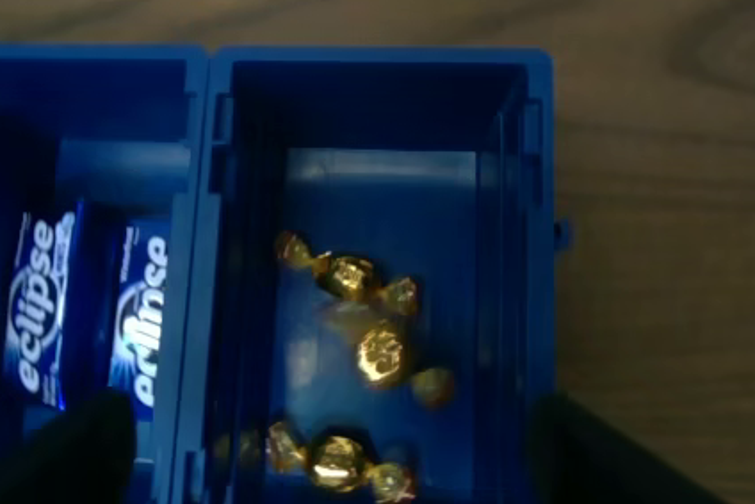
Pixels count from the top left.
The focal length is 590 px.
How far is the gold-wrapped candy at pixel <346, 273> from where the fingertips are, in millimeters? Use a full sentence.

The gold-wrapped candy at pixel <346, 273> sits 124mm from the gripper's fingertips.

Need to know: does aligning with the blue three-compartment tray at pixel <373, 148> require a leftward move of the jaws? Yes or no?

no

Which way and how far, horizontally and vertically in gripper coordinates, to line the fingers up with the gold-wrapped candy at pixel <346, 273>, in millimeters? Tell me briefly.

It's 1mm right and 52mm down.

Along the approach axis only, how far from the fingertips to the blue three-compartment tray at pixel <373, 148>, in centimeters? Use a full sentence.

The approach-axis offset between the TCP and the blue three-compartment tray at pixel <373, 148> is 15.3cm.

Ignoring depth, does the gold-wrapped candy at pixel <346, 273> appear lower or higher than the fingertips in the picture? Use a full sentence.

The gold-wrapped candy at pixel <346, 273> is higher in the picture.

